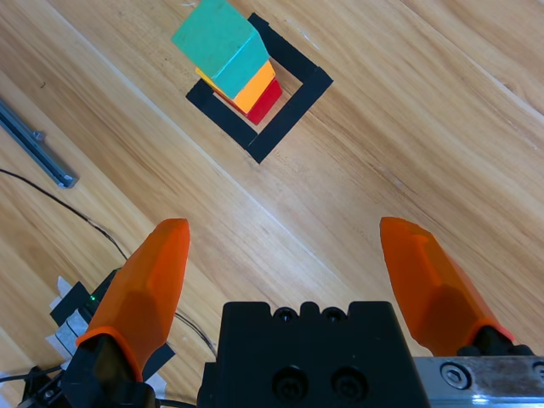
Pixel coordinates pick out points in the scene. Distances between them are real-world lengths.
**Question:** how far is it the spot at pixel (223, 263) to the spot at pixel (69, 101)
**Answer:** 24.1 cm

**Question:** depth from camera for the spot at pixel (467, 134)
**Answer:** 28.5 cm

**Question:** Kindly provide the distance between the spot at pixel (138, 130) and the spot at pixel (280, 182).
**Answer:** 15.8 cm

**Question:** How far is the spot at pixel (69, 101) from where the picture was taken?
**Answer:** 35.5 cm

